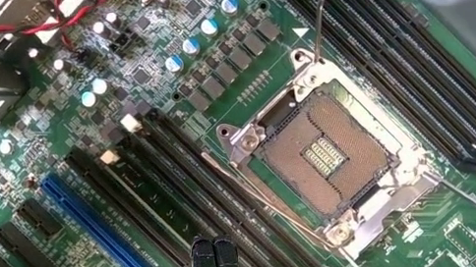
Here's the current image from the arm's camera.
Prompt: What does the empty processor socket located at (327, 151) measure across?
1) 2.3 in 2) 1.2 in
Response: 1)

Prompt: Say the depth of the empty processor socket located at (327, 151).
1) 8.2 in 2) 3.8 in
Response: 1)

